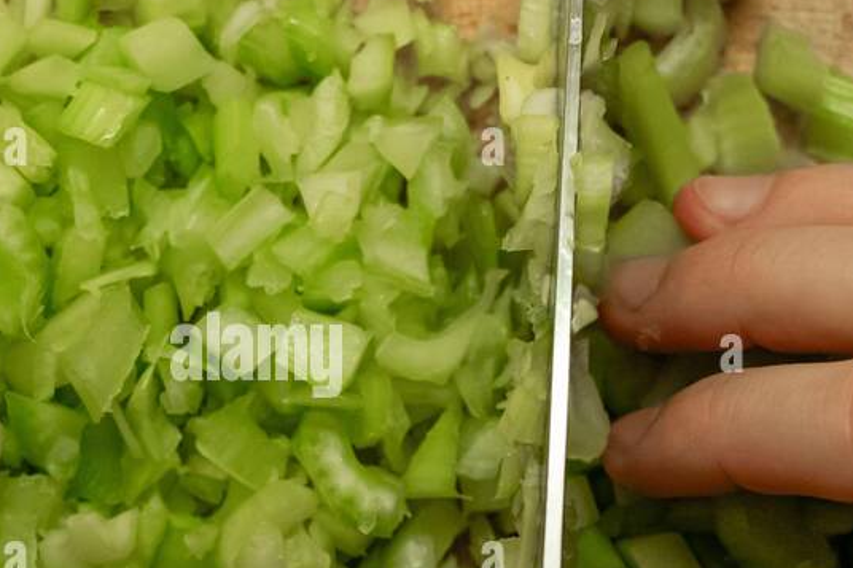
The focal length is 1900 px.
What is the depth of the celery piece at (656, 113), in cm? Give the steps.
Edge pixels: (620, 51), (683, 187)
Actual size ≈ 2.2 cm
Size in the image = √((683 − 620)² + (187 − 51)²) = 150 px
Distance = focal length × actual size ÷ size in the image = 1900 × 2.2 ÷ 150 = 27.9 cm
